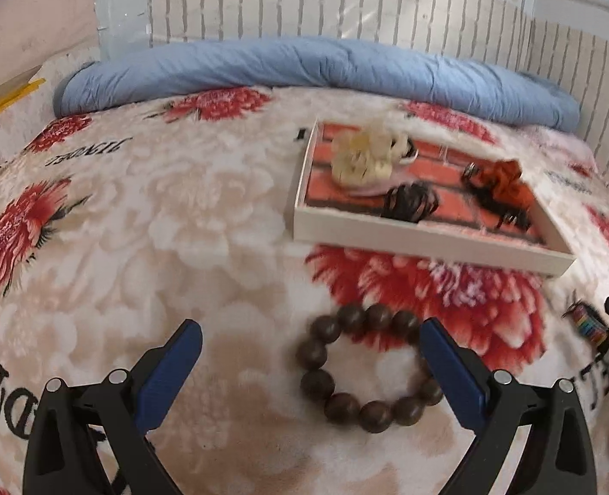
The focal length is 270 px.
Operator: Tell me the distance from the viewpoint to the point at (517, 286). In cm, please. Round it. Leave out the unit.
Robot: 20
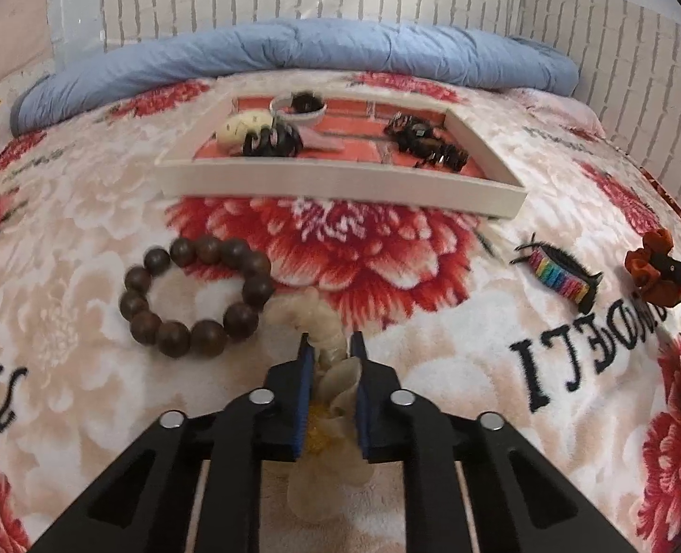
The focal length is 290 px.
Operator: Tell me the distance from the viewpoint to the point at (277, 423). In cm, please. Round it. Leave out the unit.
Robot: 7
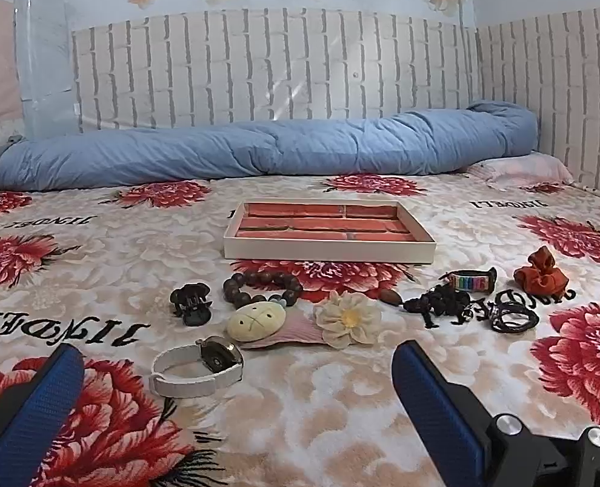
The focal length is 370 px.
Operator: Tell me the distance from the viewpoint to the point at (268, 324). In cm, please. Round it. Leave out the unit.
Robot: 35
